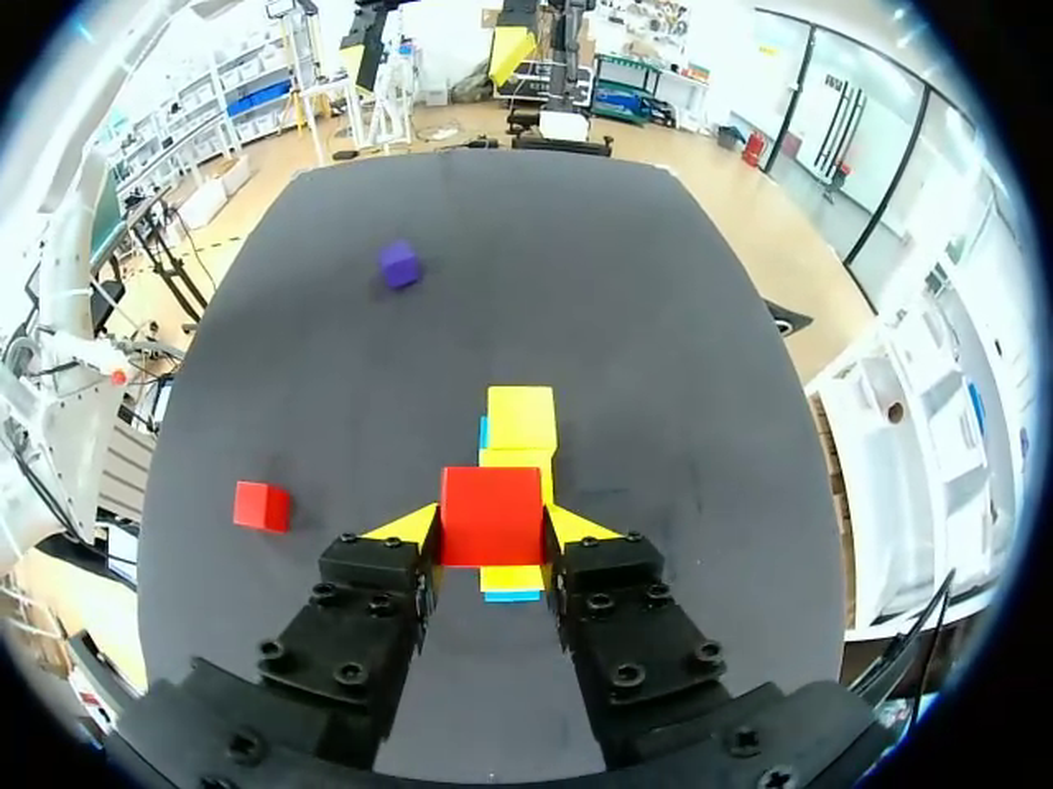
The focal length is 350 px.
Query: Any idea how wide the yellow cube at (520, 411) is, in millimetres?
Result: 30 millimetres
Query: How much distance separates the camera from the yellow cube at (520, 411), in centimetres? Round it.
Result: 15 centimetres
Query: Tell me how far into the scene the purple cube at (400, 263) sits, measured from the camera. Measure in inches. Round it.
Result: 12 inches
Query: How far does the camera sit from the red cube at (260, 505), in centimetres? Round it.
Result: 18 centimetres
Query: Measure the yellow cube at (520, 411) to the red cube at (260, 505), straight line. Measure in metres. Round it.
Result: 0.18 metres
